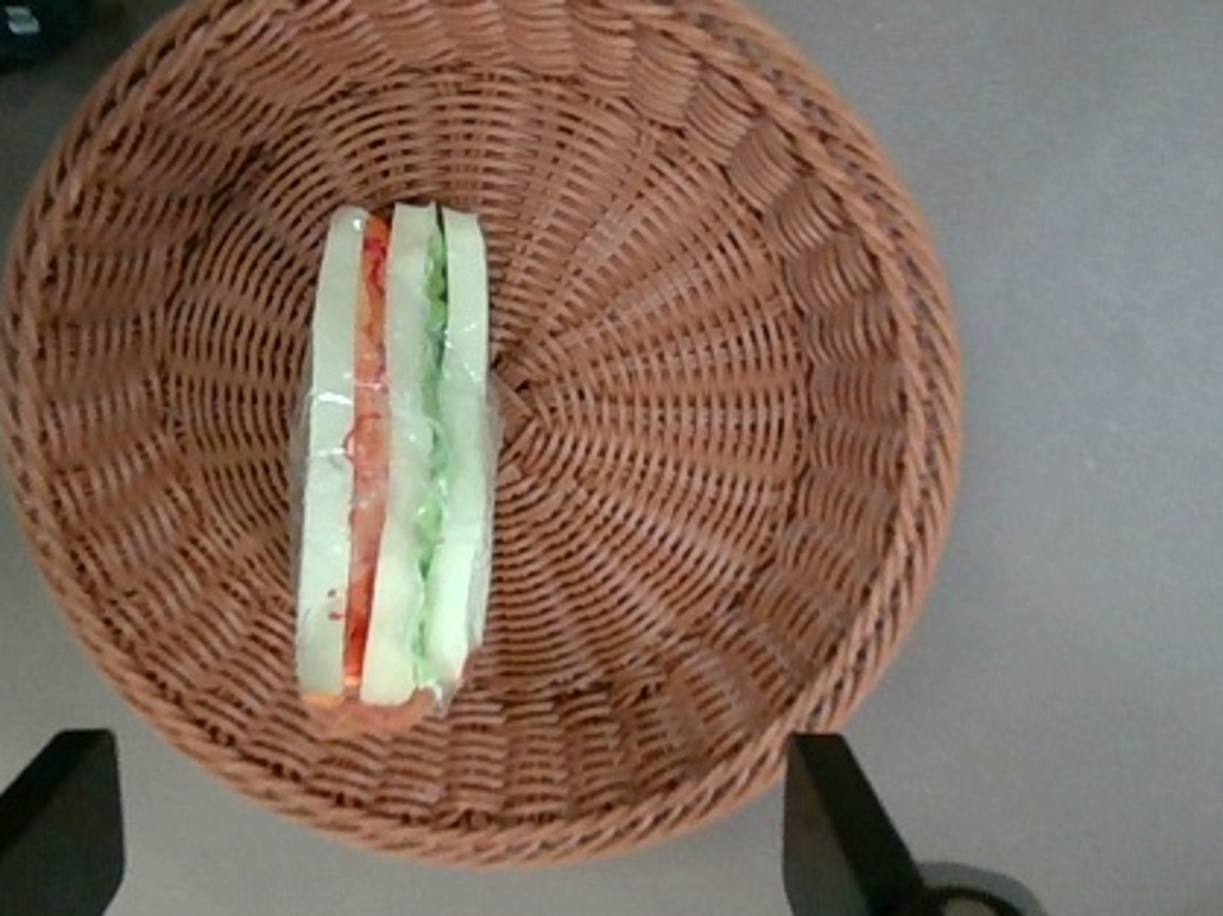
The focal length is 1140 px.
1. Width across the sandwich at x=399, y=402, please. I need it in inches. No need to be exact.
2 in or so.
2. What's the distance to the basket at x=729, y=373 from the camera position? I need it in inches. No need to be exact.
14 in.
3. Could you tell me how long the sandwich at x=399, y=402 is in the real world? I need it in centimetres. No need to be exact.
Best guess, 15 cm.
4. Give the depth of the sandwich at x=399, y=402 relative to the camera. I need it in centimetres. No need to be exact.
The camera is 31 cm from the sandwich at x=399, y=402.
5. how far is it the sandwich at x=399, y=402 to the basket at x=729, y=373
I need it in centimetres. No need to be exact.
approx 11 cm
